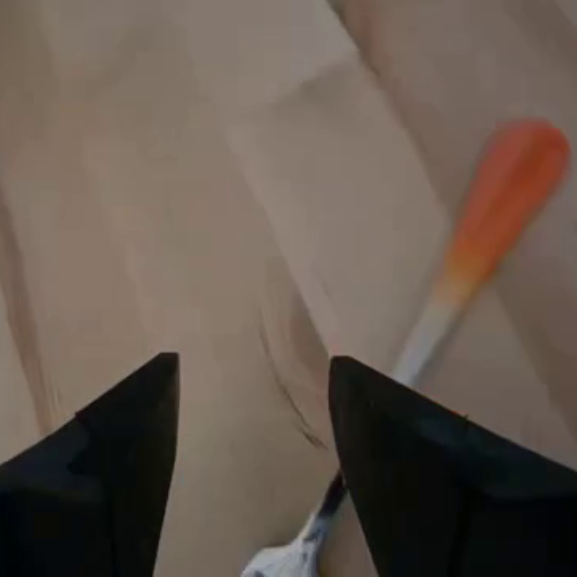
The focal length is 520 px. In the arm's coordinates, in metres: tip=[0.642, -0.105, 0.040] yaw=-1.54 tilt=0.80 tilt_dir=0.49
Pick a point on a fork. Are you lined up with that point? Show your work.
Fork: at (470, 241)
Going straight down, the gripper lands at: (285, 393)
Offset right in the picture ~ 0.044 m
Offset up in the picture ~ 0.030 m
Picture right, in the arm's axes = (cos(yaw), sin(yaw)) = (cos(-1.54), sin(-1.54)) = (0.031, -1.000)
Picture up, in the arm's axes = (-sin(yaw), cos(yaw)) = (1.000, 0.031)
Move = offset right * picture right + offset up * picture up = 0.044 * (0.031, -1.000) + 0.030 * (1.000, 0.031) = (0.031, -0.043) m
Goal = tip + move = (0.642, -0.105) + (0.031, -0.043) = (0.673, -0.148) m
Distance to move = sqrt(0.031**2 + (-0.043)**2) = 0.053 m
Lined up (within 0.02 m)? 0.053 >= 0.02, so no
